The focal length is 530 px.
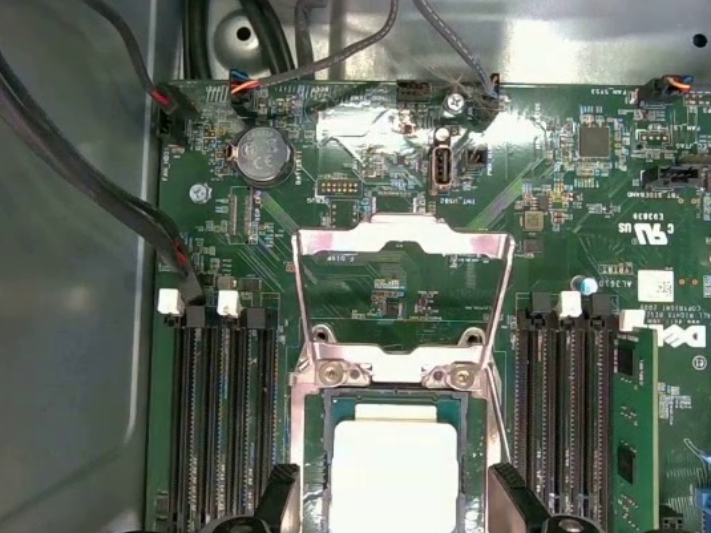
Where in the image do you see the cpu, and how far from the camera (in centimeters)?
(396, 481), 18.0 centimeters

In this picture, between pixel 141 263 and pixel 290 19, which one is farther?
pixel 290 19

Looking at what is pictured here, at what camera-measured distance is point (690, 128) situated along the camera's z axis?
0.19 meters

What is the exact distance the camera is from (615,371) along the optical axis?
0.18m

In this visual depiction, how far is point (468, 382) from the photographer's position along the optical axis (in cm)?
18.4

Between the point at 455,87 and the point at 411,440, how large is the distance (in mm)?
129

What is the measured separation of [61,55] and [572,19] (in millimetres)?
184

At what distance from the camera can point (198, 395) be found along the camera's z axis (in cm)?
19.3

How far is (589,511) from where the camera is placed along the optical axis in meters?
0.18

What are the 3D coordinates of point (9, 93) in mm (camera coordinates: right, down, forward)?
(-70, -35, 108)

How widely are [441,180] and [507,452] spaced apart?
100 mm

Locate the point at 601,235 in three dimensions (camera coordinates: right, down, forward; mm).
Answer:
(90, -11, 189)

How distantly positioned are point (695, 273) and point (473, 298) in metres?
0.08

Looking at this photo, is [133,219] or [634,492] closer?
[133,219]

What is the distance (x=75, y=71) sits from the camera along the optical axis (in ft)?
0.50

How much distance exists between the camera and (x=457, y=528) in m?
0.18

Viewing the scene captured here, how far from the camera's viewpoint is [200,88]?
201 mm
